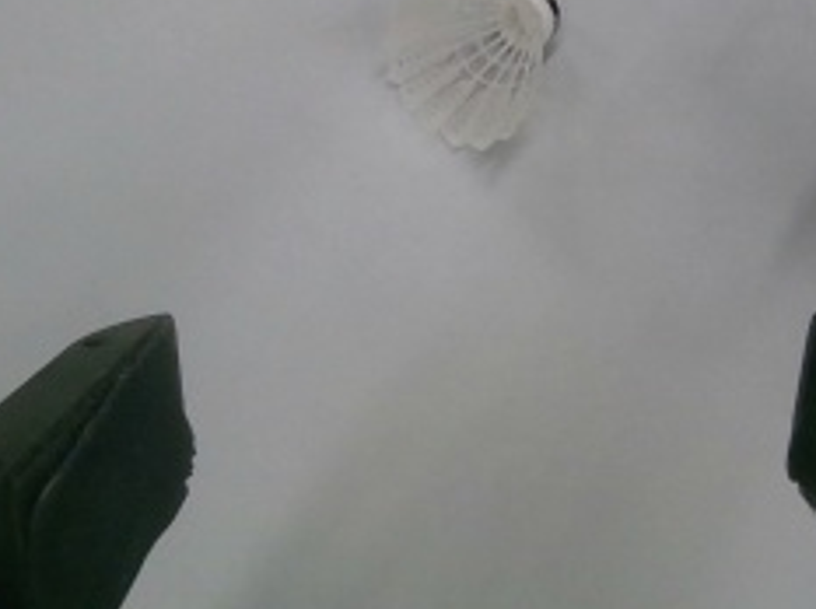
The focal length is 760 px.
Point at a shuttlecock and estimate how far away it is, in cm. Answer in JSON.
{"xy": [478, 54], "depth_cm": 31.5}
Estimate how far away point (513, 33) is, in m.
0.317
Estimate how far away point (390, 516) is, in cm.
24.3
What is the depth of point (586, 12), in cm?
34.1
